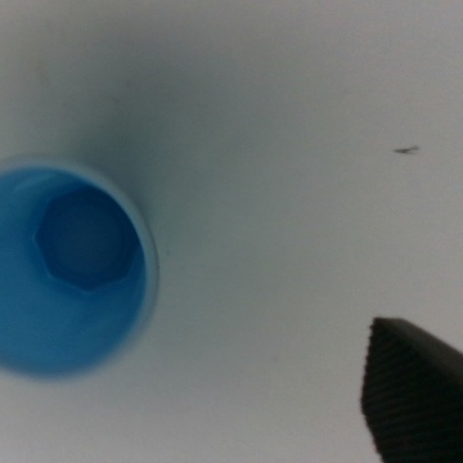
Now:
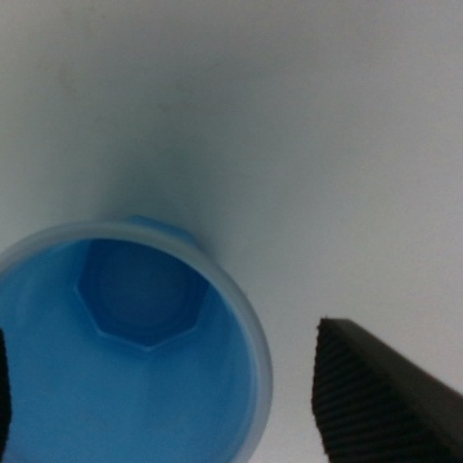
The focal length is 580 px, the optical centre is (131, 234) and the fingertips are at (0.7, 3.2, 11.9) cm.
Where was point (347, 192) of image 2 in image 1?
[248, 178]
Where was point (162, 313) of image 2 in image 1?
[100, 263]
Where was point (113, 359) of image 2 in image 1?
[57, 296]
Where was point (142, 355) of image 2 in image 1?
[79, 296]
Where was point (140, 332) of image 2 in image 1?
[82, 278]
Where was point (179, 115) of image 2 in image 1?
[127, 107]
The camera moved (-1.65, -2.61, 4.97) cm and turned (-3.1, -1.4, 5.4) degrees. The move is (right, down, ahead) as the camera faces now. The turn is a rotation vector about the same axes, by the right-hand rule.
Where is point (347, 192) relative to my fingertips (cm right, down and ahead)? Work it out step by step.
Same point in image 1: (248, 178)
Lens distortion: small
With the camera's turn undone = (248, 178) rotated by (3.1, 1.4, -5.4) degrees = (256, 134)
Disparity in x = 256 − 347 = -91 px
Pixels from centre = 256 − 131 = 125 px
Depth = (focal length × move right − pixels from centre × move ahead) / disparity = (580 × (-1.65) − 125 × 4.97) / (-91) = (-957 − 621.25) / (-91) = -1578.25 / (-91) = 17.3 cm
Right of the camera = (x − centre x) × depth / focal length = (347 − 131) × 17.3 / 580 = 6.4 cm
Down from the camera = (y − centre y) × depth / focal length = (192 − 234) × 17.3 / 580 = -1.3 cm
Offset = (right, down, depth) − fingertips = (6.4, -1.3, 17.3) − (0.7, 3.2, 11.9) = (5.7, -4.5, 5.4) cm
Is that point where the fingertips would close? no
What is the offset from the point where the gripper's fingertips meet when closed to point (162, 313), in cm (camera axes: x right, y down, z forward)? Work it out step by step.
Same point in image 1: (100, 263)
Lens distortion: small
With the camera's turn undone = (100, 263) rotated by (3.1, 1.4, -5.4) degrees = (116, 234)
Disparity in y = 234 − 313 = -79 px
Pixels from centre = 234 − 234 = 0 px
Depth = (focal length × move down − pixels from centre × move ahead) / disparity = (580 × (-2.61) − 0 × 4.97) / (-79) = (-1513.8 − 0) / (-79) = -1513.8 / (-79) = 19.2 cm
Right of the camera = (x − centre x) × depth / focal length = (162 − 131) × 19.2 / 580 = 1.0 cm
Down from the camera = (y − centre y) × depth / focal length = (313 − 234) × 19.2 / 580 = 2.6 cm
Offset = (right, down, depth) − fingertips = (1.0, 2.6, 19.2) − (0.7, 3.2, 11.9) = (0.3, -0.6, 7.3) cm
Is that point where the fingertips would close? no
